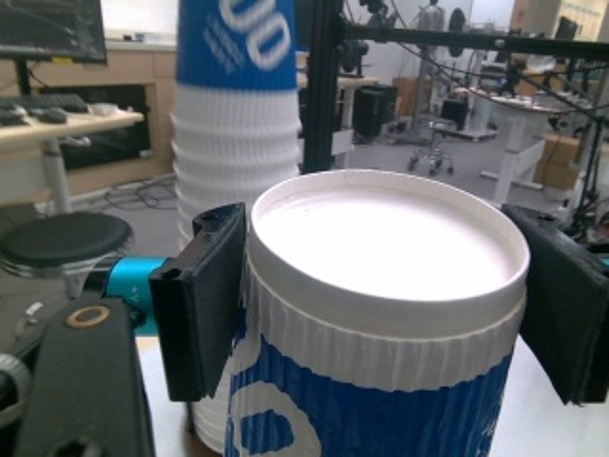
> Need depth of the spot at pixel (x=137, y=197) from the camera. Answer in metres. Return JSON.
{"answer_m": 2.555}
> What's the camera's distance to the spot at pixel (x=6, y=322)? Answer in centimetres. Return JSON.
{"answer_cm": 145.2}
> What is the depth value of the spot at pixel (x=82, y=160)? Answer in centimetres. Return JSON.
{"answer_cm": 247.9}
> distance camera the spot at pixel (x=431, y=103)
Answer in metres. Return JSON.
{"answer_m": 4.846}
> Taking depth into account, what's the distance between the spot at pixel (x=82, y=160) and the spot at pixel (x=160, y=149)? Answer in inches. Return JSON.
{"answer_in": 19.9}
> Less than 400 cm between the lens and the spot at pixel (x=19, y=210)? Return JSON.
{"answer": true}
